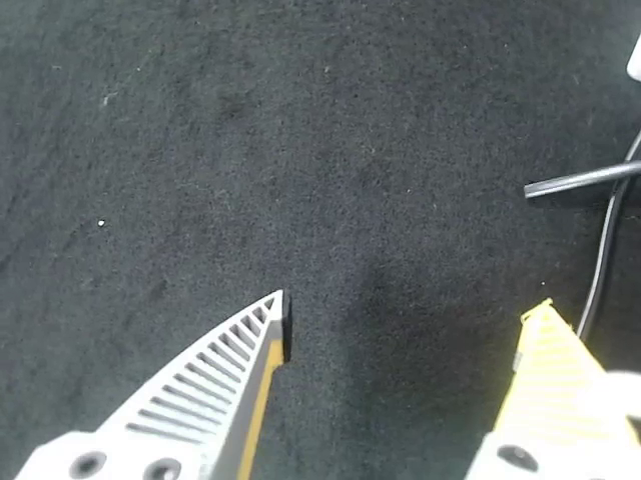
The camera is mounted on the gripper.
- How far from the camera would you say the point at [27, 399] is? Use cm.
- about 17.3 cm
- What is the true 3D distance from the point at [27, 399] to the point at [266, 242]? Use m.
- about 0.110 m
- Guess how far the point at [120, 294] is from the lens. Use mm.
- about 172 mm
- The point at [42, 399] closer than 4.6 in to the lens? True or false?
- false
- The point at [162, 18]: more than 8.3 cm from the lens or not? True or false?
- true
